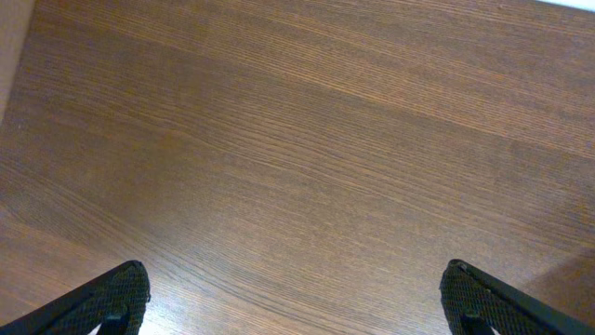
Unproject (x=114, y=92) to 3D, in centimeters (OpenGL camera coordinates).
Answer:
(-24.2, 10.0, -39.4)

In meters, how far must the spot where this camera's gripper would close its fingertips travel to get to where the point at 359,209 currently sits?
0.262

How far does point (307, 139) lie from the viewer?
35.8cm

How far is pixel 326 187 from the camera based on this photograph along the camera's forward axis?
35.3cm

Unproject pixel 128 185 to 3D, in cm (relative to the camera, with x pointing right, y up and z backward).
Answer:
(-21.9, -2.2, -38.6)

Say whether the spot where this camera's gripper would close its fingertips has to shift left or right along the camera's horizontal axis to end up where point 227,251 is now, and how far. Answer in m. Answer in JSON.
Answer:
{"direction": "left", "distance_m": 0.086}

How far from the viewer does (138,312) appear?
9.0 cm

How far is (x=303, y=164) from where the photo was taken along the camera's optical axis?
357 mm

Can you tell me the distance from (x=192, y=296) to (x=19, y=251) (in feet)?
0.834

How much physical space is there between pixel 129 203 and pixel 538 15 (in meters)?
0.530

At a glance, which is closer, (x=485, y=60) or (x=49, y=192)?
(x=485, y=60)

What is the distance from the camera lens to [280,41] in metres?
0.367

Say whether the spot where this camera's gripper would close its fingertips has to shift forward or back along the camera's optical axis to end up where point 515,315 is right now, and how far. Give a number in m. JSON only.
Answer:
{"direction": "back", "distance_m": 0.031}

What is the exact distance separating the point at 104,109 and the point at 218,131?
0.534ft

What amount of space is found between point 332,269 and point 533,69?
315 mm

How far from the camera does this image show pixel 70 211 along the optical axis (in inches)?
15.58

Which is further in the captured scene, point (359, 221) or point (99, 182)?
point (99, 182)

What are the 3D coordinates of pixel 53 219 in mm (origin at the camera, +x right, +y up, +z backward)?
(-328, -68, -399)

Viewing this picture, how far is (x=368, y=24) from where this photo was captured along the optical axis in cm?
35.4

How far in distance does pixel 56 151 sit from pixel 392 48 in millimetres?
454

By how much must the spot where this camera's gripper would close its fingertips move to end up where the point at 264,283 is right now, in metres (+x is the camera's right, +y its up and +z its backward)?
(-0.040, -0.103, -0.263)

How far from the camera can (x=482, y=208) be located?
330 mm

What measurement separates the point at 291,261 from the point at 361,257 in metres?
0.081

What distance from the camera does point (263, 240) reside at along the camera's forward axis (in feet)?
1.181

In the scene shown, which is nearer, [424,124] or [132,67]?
[424,124]
